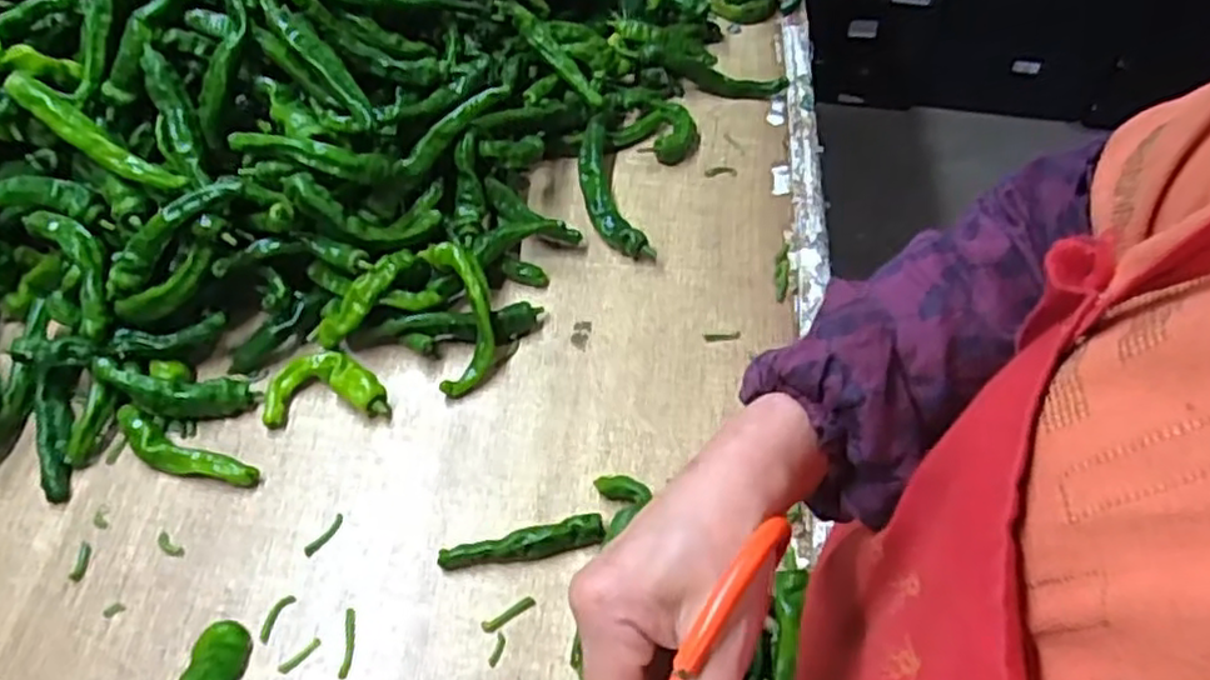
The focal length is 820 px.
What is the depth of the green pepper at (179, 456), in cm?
57.0
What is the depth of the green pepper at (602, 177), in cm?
72.1
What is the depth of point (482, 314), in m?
0.61
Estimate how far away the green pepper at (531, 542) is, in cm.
53.4
